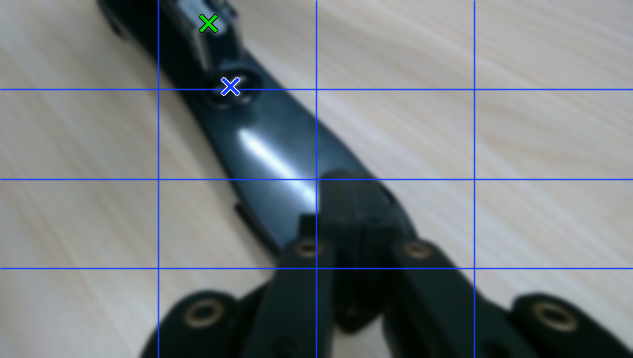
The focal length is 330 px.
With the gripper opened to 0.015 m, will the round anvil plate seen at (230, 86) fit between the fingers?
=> no
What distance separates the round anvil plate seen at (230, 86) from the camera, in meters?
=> 0.141 m
